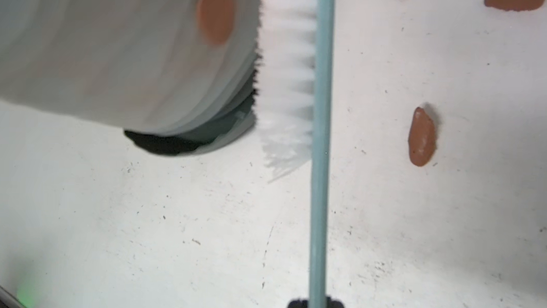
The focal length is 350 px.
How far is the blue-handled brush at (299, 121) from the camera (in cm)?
9.6
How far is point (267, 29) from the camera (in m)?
0.095
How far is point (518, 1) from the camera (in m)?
0.202
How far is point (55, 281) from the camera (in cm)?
34.3
